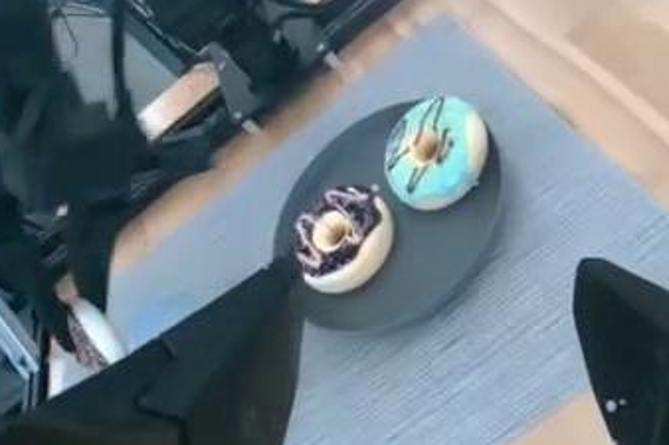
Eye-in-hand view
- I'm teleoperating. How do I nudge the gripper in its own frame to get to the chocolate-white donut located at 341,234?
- left: 4.3 centimeters, down: 14.2 centimeters and forward: 33.2 centimeters
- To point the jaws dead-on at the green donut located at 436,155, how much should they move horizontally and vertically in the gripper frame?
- right: 2.5 centimeters and down: 8.0 centimeters
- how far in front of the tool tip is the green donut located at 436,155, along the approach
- 32.8 centimeters
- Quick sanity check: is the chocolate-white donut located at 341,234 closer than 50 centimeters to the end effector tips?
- yes
